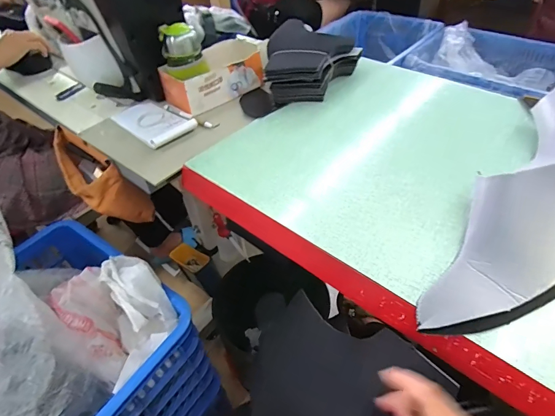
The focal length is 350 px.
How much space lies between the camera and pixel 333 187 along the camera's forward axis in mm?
511

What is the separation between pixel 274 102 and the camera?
67.0 centimetres

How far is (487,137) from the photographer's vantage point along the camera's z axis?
0.565 metres

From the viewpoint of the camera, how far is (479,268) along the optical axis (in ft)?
1.287

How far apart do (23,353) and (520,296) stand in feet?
1.958

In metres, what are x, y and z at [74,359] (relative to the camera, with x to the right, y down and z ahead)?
(-0.284, 0.213, 0.492)

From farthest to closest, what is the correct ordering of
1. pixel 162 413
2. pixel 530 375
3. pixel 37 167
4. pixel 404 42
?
pixel 404 42 → pixel 37 167 → pixel 162 413 → pixel 530 375

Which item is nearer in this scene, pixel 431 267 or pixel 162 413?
pixel 431 267

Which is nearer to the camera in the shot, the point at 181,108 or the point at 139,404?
the point at 139,404

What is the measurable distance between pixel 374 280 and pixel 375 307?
3.1 centimetres

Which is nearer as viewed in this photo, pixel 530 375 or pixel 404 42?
pixel 530 375

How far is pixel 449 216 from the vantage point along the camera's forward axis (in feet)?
1.499

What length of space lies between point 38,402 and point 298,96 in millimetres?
611

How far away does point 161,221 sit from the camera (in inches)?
44.33

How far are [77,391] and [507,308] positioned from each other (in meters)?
0.539

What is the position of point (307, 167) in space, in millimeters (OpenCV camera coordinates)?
(46, -62, 544)

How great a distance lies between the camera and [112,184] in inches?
24.71

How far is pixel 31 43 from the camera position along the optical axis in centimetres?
81.4

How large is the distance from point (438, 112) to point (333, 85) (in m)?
0.207

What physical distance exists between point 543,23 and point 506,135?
3.249 feet

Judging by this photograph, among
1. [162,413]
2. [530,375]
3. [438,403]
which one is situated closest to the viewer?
[438,403]

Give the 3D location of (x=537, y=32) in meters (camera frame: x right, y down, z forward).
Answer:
(0.906, -0.613, 1.224)

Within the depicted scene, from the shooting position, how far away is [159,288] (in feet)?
1.903
